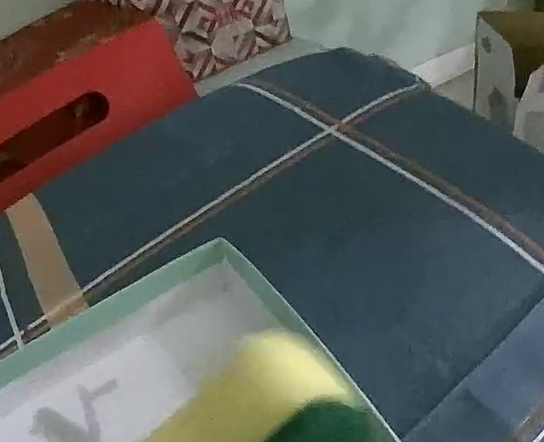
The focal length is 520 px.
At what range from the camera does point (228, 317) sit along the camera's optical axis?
243mm

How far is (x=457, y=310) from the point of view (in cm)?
22.7

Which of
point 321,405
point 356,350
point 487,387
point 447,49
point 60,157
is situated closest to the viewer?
point 321,405

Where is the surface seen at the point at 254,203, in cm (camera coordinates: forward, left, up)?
(30.7, 1.0, 1.0)

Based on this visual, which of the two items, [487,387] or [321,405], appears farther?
[487,387]

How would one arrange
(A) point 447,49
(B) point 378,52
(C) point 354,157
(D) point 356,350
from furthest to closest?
(A) point 447,49 → (B) point 378,52 → (C) point 354,157 → (D) point 356,350

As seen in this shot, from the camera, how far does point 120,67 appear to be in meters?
0.490

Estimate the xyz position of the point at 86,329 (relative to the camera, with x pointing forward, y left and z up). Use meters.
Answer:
(0.230, 0.087, -0.050)

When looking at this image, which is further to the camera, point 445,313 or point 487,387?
point 445,313

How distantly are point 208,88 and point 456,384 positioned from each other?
1.600ft

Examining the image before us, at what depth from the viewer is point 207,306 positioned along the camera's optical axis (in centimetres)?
24.9

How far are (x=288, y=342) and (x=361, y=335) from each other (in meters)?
0.109

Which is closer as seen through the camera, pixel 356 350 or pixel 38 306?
pixel 356 350

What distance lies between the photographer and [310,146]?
338 millimetres

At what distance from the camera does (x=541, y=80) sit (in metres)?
0.492

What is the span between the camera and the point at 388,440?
16.5cm

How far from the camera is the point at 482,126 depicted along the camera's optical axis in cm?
33.5

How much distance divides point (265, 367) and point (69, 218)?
0.850 ft

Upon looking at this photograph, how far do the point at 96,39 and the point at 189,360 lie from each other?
386 millimetres

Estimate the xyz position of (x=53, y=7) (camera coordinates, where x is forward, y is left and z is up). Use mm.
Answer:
(645, 285, 317)

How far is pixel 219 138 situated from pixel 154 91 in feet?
0.585

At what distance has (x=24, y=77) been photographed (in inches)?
18.07

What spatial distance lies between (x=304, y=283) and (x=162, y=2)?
425 mm
